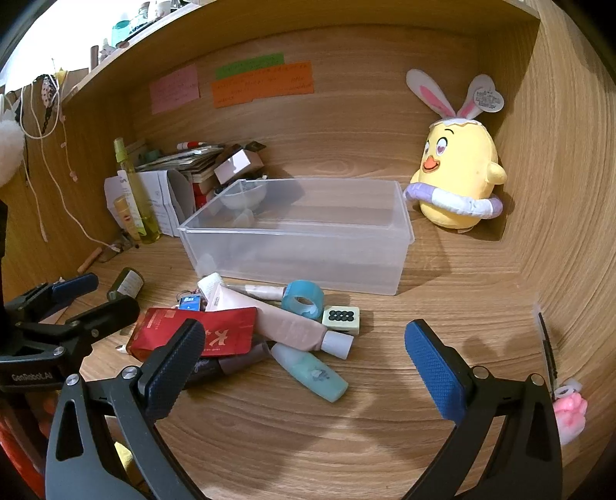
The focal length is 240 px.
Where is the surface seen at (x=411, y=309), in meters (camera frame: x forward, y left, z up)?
(0.223, -0.111, -0.055)

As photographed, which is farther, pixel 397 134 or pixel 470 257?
pixel 397 134

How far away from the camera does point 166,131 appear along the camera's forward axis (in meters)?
0.441

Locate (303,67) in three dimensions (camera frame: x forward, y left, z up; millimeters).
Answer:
(332, 1, 341)

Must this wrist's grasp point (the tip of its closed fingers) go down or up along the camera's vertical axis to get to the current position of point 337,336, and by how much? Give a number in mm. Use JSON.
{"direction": "down", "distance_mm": 30}

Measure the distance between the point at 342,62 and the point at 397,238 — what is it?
34.8 centimetres

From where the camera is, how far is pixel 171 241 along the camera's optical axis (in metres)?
0.398

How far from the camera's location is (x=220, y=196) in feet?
1.078

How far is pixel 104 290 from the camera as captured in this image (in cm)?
29.6

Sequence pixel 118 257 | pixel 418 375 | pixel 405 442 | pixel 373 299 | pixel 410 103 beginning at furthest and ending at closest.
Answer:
pixel 118 257
pixel 410 103
pixel 373 299
pixel 418 375
pixel 405 442

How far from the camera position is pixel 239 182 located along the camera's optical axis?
37.4cm

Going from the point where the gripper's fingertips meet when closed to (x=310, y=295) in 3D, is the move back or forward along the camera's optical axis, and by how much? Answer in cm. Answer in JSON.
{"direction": "forward", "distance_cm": 8.6}

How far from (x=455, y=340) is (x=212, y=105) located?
0.560 metres

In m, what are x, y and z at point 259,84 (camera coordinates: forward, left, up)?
(0.363, 0.085, 0.327)

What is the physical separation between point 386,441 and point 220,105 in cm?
56.8

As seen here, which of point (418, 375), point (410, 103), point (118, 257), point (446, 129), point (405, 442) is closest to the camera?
point (405, 442)

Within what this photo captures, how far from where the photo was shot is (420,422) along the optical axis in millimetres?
130

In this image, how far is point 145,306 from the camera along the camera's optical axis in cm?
26.4

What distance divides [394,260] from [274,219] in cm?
24.3

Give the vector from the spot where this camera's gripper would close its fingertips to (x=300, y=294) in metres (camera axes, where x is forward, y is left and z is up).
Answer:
(0.087, 0.004, 0.001)

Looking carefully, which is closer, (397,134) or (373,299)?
(373,299)

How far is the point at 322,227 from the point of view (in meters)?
0.372

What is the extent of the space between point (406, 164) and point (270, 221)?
0.280 meters

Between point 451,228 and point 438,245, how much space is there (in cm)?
4.2

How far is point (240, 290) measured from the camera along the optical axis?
0.852 feet

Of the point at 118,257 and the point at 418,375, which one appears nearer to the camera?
the point at 418,375

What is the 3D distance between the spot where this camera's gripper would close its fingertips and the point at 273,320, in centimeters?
8.1
